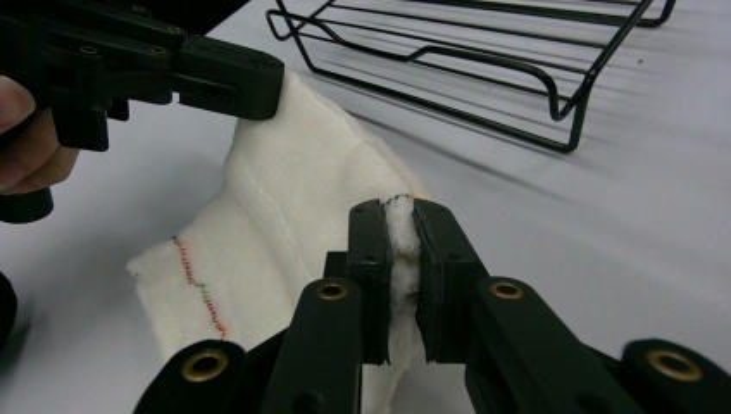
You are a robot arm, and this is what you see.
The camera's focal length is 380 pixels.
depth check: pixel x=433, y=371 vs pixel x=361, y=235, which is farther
pixel x=433, y=371

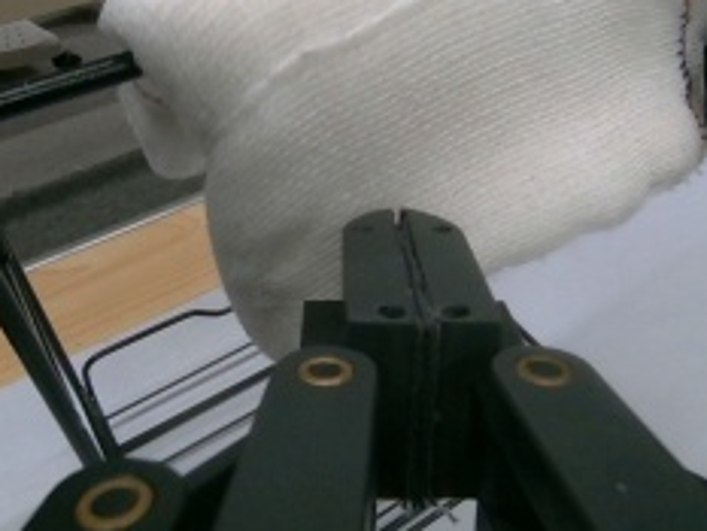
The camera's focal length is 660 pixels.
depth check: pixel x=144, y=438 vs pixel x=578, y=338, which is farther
pixel x=578, y=338

